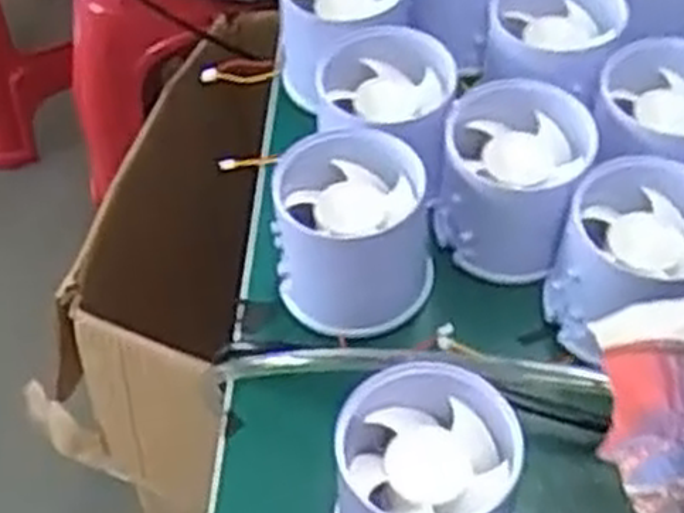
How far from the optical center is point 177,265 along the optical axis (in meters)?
0.970

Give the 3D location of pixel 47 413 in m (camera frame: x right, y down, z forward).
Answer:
(-0.246, 0.131, 0.921)

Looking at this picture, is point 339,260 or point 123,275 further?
point 123,275

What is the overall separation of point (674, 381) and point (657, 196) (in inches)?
4.87

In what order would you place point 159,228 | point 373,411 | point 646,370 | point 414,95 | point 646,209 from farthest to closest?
point 159,228 → point 414,95 → point 646,209 → point 373,411 → point 646,370

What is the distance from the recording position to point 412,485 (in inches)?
12.27

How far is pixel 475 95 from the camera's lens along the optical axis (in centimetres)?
39.1

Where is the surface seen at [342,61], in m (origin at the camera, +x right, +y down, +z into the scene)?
(0.000, -0.075, 0.419)

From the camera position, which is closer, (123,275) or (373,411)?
(373,411)

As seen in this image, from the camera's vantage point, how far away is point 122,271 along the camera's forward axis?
975mm

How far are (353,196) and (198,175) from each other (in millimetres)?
562

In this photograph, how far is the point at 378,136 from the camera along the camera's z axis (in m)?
0.380

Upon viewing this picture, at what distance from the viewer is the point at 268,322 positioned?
0.400 m

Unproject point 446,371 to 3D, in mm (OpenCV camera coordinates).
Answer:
(31, 34, 320)

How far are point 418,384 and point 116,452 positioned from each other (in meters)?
0.617

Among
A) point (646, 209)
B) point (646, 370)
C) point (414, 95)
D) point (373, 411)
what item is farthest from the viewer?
point (414, 95)

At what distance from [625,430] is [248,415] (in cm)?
15.6

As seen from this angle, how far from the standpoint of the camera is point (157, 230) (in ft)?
3.146

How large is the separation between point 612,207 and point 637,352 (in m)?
0.116

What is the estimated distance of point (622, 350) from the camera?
0.262 meters

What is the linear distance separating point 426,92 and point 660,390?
0.627 ft

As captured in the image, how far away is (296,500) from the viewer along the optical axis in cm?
35.0

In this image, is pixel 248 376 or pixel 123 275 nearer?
pixel 248 376
